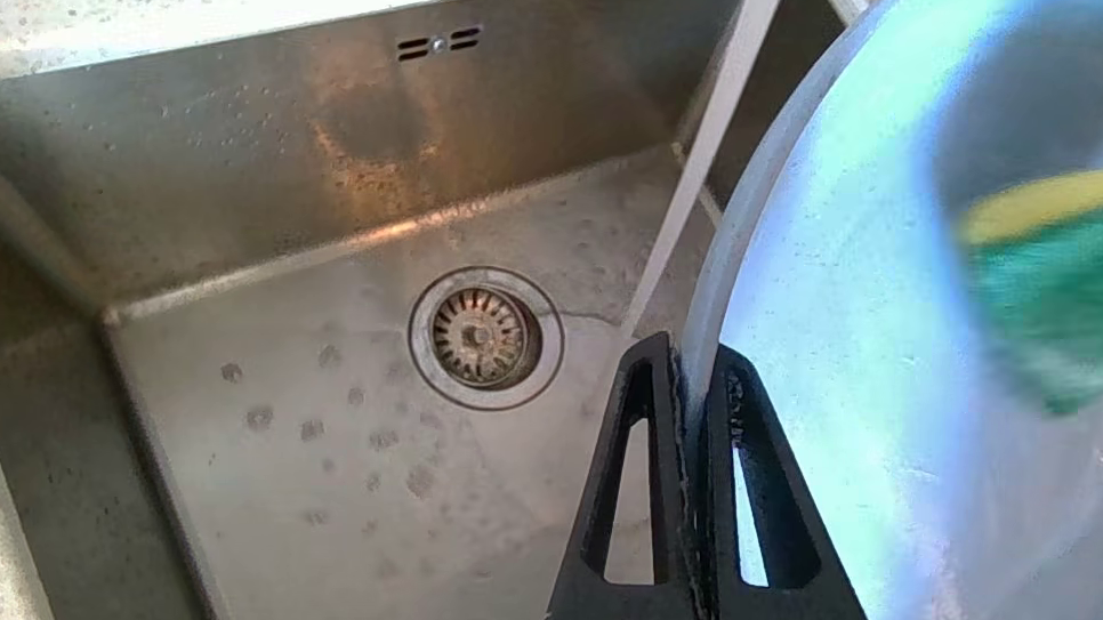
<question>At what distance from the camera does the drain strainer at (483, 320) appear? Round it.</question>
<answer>59 centimeters</answer>
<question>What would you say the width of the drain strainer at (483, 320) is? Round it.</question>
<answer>12 centimeters</answer>
